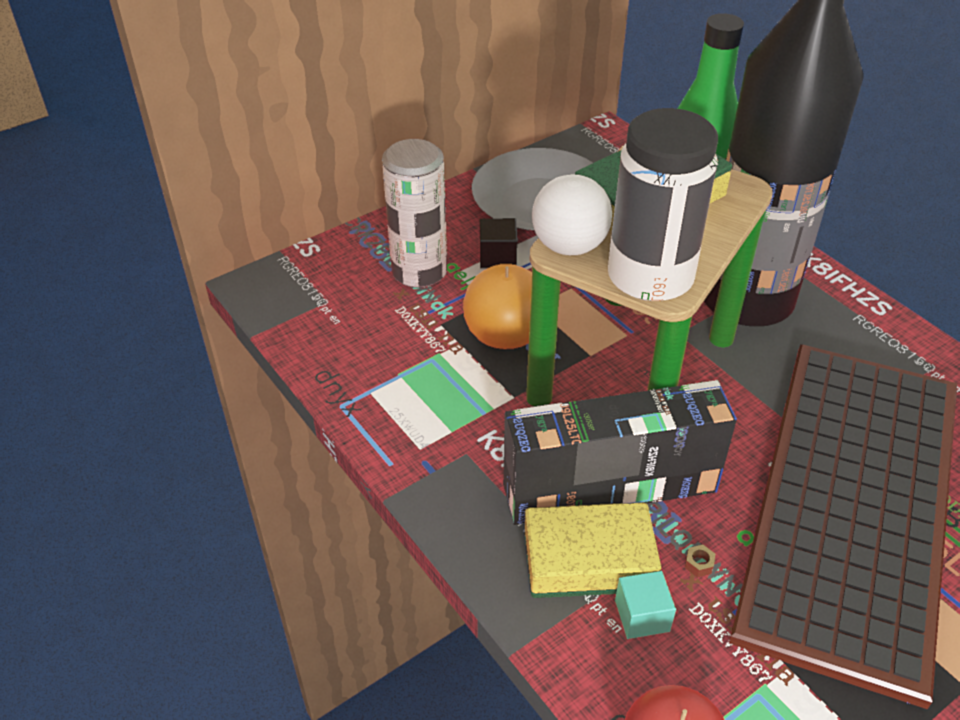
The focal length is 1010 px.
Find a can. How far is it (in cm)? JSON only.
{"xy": [415, 212], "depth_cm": 88.3}
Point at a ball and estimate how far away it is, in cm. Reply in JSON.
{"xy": [572, 214], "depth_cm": 69.1}
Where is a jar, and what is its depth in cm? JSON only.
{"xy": [662, 203], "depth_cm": 63.2}
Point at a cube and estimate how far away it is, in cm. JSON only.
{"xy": [498, 242], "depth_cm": 94.5}
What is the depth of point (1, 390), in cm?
212.0
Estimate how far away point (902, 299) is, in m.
2.311
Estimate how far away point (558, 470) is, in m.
0.723
